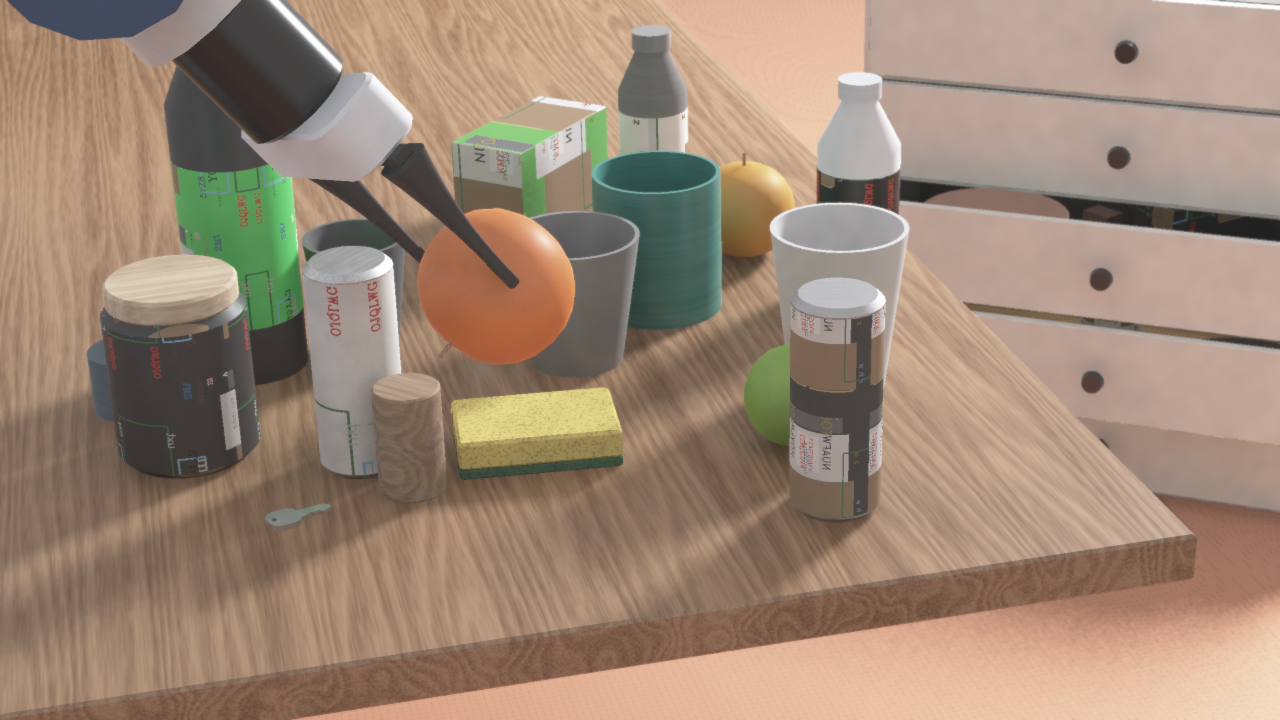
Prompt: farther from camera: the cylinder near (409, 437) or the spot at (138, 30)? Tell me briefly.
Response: That would be the cylinder near (409, 437).

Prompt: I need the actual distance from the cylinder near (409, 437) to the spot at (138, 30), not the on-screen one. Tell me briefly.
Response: Around 1.2 ft.

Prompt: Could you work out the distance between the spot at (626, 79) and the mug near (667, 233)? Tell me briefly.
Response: That's roughly 0.7 ft.

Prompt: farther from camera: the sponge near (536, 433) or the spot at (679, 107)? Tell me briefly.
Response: Farther: the spot at (679, 107)

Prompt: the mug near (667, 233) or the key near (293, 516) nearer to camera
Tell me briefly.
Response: The key is closest.

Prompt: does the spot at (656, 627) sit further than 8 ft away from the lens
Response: no

